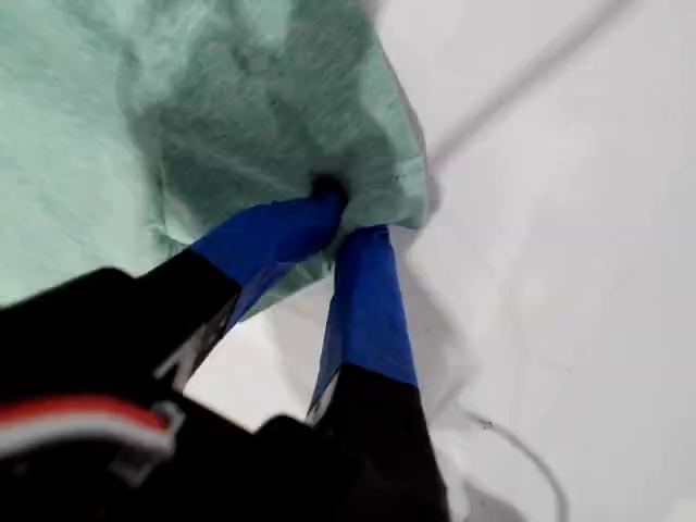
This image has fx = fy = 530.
Along the camera's viewing axis, the spot at (512, 298) is 24 cm out.
Of the spot at (560, 226) and the spot at (618, 440), the more distant from the viewpoint is the spot at (618, 440).
A string stretched from the spot at (622, 263) to the spot at (596, 476) would measure 12 cm.
Looking through the camera, the spot at (622, 263) is about 22 cm away.
The spot at (596, 476) sits deeper in the scene than the spot at (469, 203), by 5 cm.
From the viewpoint of this photo, the spot at (564, 457) is 27 cm away.
The direct distance between the spot at (512, 298) and the spot at (618, 440) works out to 9 cm.
